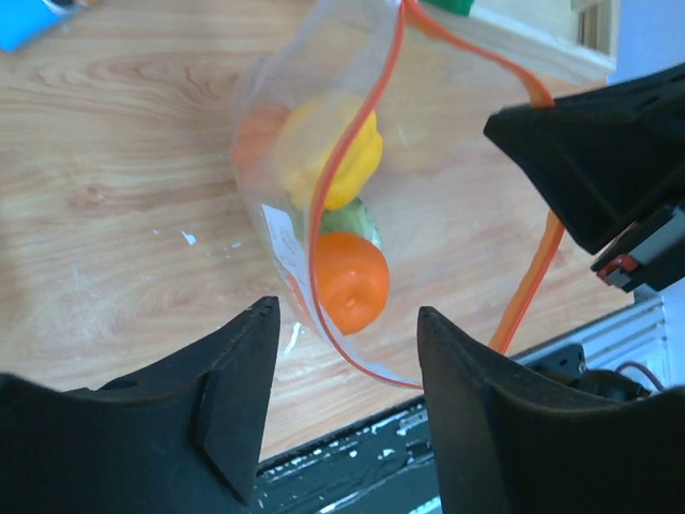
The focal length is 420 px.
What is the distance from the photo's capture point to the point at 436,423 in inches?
4.57

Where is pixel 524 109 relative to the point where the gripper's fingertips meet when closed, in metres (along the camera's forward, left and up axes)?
(0.039, -0.080, 0.087)

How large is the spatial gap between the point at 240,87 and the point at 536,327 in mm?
469

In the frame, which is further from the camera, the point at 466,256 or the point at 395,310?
the point at 466,256

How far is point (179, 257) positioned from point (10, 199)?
5.11 inches

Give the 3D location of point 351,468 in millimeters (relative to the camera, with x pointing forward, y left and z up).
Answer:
(446, -3, -223)

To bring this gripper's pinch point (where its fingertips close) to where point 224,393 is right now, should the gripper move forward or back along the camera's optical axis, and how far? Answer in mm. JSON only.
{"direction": "back", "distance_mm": 62}

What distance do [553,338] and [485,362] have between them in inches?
21.91

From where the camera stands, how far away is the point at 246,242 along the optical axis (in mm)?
395

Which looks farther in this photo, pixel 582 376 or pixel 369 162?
pixel 582 376

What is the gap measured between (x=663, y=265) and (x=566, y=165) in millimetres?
56

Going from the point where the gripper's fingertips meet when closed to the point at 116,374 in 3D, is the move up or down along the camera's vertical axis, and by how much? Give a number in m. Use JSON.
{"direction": "down", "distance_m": 0.078}

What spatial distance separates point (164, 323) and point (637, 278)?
347mm

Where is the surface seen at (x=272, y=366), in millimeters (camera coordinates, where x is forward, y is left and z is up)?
(142, 26, -36)

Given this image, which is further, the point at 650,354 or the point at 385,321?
the point at 650,354

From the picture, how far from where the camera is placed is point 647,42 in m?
0.600

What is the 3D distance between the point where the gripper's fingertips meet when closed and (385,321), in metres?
0.319

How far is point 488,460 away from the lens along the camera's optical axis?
2.89 inches

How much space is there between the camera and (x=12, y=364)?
0.321 meters

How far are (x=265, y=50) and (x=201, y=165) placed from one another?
12.9 cm

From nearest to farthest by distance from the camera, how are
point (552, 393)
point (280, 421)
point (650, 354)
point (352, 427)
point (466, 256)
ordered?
1. point (552, 393)
2. point (280, 421)
3. point (352, 427)
4. point (466, 256)
5. point (650, 354)

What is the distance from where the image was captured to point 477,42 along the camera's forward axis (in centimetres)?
48.7

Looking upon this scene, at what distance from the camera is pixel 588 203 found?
0.584 ft

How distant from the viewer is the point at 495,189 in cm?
52.4

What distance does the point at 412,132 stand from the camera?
47.1 centimetres

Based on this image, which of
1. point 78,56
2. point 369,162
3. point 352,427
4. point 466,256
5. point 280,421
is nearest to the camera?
point 369,162

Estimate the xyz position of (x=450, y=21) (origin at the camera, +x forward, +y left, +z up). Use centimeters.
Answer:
(44.8, -10.9, 25.8)
